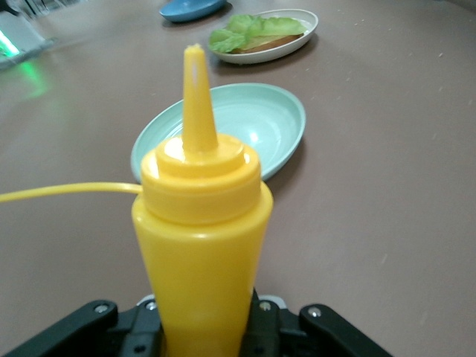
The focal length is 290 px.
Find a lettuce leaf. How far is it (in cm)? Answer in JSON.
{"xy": [242, 30], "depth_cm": 49.8}
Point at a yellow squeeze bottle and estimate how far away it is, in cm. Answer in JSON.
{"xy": [202, 208], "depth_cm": 7.8}
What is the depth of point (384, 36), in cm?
45.0
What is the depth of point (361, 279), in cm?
20.3
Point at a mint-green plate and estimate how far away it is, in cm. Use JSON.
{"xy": [262, 114], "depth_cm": 35.7}
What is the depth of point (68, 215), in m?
0.321
